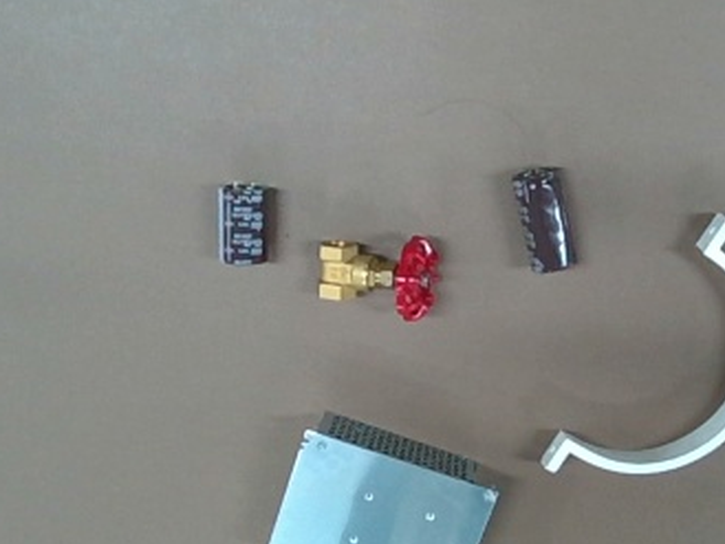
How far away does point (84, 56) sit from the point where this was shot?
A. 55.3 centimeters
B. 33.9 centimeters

A

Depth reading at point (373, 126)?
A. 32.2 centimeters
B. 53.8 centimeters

B

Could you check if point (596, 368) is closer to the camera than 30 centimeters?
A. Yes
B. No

B

